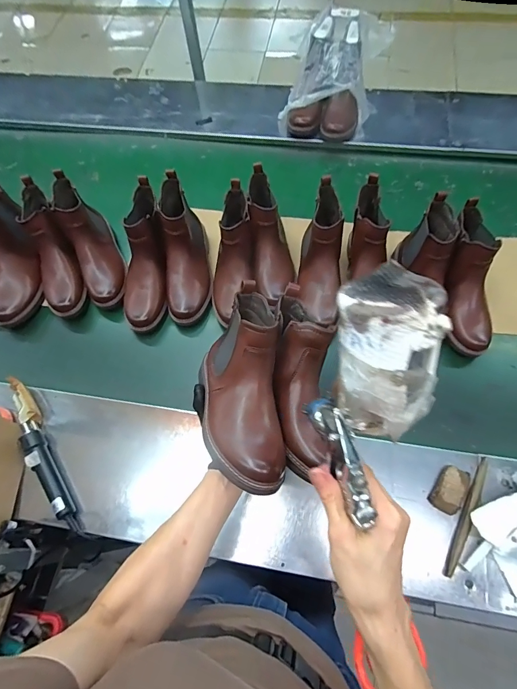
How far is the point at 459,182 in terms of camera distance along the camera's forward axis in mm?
944

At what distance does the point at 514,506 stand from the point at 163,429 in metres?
0.584

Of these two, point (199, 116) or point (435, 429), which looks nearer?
point (435, 429)

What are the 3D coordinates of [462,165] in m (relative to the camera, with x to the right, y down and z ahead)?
(0.529, -0.462, 0.955)

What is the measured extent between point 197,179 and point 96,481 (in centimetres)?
81.5

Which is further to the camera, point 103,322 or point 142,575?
point 103,322

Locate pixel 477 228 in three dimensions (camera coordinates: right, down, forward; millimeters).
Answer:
(416, -219, 692)

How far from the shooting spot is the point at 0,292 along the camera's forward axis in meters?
0.804

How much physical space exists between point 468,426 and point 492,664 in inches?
40.35

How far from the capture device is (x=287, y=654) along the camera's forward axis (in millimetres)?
348

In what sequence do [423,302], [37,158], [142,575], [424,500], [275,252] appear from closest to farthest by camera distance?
[423,302]
[142,575]
[424,500]
[275,252]
[37,158]

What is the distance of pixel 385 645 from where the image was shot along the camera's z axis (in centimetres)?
25.4

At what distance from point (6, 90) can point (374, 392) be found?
5.061 feet

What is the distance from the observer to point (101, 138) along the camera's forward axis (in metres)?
1.072

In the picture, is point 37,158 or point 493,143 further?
point 37,158

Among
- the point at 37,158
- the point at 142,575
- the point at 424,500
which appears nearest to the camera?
the point at 142,575

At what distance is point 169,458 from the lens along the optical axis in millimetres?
649

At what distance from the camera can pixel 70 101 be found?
117.8 centimetres

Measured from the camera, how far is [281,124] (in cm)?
104.2

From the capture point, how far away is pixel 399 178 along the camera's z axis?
953 mm

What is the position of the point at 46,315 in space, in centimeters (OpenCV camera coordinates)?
(-48.0, -6.4, 82.0)

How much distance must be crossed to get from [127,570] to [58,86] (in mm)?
1402

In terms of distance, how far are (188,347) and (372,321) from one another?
2.008 ft
